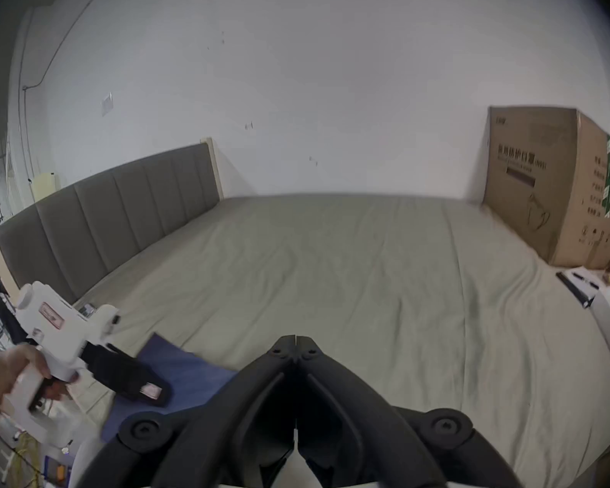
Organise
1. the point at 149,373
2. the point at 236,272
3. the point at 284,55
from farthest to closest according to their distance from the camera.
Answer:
1. the point at 284,55
2. the point at 236,272
3. the point at 149,373

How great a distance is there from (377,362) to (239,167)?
3.876ft

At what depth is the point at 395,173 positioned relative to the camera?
3.229 feet

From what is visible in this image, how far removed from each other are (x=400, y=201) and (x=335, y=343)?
0.78 m

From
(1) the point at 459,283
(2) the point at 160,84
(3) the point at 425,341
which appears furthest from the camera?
(2) the point at 160,84

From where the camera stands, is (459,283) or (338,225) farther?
(338,225)

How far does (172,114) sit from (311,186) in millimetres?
1030

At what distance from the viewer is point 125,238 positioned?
638 millimetres

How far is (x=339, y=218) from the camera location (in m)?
0.79

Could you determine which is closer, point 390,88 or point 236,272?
point 236,272

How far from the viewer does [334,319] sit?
0.38 m

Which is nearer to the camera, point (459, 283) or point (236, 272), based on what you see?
point (459, 283)

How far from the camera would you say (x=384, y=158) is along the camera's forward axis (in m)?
0.96

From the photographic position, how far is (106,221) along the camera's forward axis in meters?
0.55

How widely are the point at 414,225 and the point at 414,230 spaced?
0.140 ft

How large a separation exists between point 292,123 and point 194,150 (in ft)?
1.73

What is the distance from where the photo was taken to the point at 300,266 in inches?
21.16

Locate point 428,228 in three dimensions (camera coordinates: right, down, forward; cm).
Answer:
(41.5, -5.3, 66.5)

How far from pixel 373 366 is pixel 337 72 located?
112.1 cm

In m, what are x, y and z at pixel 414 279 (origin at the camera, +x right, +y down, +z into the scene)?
(0.247, 0.080, 0.450)

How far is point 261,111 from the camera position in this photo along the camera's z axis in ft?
3.24

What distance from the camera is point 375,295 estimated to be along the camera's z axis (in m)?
0.42

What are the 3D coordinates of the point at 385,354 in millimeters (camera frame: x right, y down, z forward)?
(129, 173, 301)
